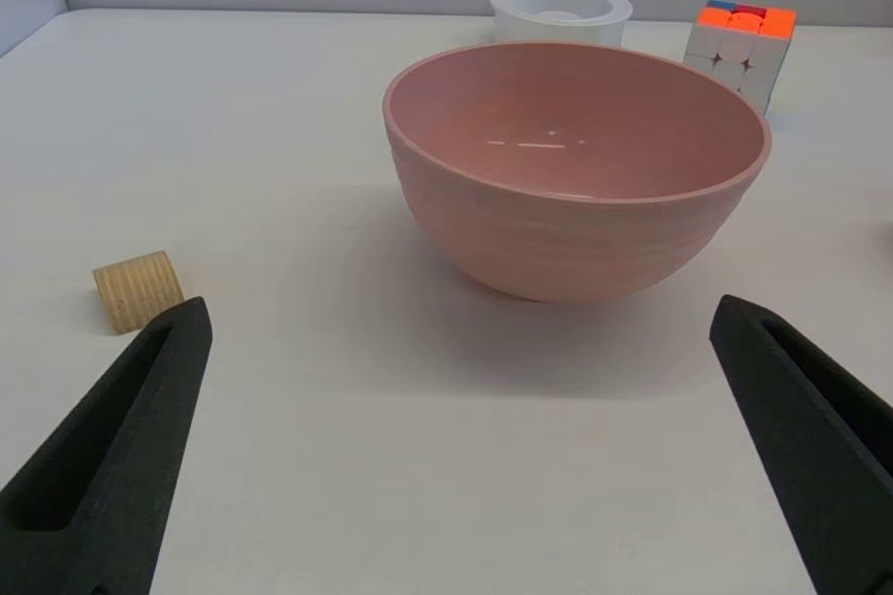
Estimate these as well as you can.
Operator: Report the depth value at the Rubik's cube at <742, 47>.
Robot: 39.6 cm
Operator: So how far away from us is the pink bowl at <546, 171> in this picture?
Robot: 33.0 cm
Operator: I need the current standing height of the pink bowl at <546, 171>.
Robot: 7.3 cm
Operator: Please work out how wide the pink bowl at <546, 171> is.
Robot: 12.5 cm
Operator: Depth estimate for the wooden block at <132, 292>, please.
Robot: 26.3 cm
